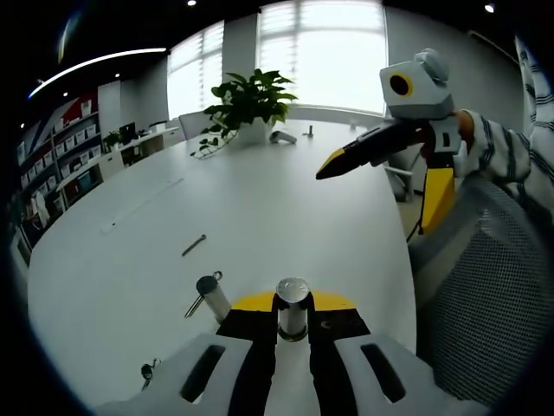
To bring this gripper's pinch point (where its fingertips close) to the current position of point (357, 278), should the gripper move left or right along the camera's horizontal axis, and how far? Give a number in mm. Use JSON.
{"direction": "right", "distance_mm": 82}

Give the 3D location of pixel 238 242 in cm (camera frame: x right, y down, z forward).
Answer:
(-7.6, 4.5, 26.4)

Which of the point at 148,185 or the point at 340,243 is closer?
the point at 340,243

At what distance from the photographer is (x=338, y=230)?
28.7cm

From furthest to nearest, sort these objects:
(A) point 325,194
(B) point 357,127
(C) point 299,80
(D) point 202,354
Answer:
(C) point 299,80 → (B) point 357,127 → (A) point 325,194 → (D) point 202,354

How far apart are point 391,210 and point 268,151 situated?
1.649ft

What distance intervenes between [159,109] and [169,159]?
3928mm

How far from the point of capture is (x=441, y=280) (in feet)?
0.600

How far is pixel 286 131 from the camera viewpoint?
41.87 inches

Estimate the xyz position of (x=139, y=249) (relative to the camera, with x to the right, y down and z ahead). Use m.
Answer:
(-0.258, 0.064, 0.233)

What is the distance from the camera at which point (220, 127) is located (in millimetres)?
646

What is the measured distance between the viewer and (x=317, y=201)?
1.187 ft

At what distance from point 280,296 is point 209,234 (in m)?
0.215

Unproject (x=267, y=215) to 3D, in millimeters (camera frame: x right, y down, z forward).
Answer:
(-40, 6, 321)

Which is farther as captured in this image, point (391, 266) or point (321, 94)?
point (321, 94)

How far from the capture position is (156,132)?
2.419 meters

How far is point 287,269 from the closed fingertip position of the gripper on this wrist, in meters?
0.109

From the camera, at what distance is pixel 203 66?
218.6 cm

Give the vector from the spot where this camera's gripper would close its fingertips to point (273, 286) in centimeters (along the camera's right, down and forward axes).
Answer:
(-2.2, 2.8, 8.7)

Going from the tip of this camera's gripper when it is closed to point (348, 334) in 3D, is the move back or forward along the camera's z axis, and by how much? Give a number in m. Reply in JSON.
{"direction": "back", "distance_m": 0.054}

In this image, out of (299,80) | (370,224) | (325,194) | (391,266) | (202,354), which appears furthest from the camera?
(299,80)

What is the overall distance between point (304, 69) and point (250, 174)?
7.268 feet

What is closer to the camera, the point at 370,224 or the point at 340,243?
the point at 340,243

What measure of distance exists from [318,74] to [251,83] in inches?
68.41

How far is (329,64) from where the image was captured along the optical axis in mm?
1701

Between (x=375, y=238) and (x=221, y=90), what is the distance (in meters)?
0.798

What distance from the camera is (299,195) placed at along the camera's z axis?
0.382m
